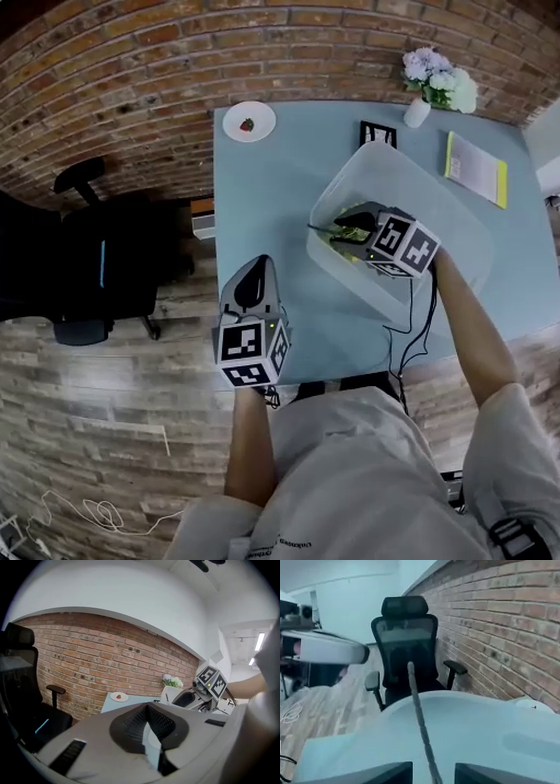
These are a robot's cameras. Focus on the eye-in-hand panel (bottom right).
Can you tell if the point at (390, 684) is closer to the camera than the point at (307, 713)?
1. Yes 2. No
1
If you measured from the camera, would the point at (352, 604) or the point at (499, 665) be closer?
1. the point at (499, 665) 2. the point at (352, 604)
1
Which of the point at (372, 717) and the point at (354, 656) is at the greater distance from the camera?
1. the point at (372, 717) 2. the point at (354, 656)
1
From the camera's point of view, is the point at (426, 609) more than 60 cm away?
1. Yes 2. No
1
